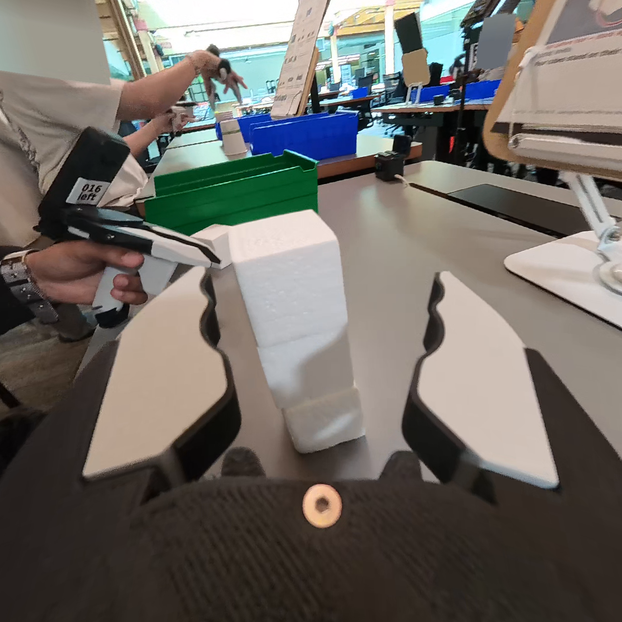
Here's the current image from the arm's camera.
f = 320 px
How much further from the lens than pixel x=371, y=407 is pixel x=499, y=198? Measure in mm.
294
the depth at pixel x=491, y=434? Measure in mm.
67
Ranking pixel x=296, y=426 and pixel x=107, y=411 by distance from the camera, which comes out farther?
pixel x=296, y=426
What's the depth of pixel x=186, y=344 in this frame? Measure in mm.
89
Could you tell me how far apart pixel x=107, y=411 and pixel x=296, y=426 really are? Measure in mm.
145
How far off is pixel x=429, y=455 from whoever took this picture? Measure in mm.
74
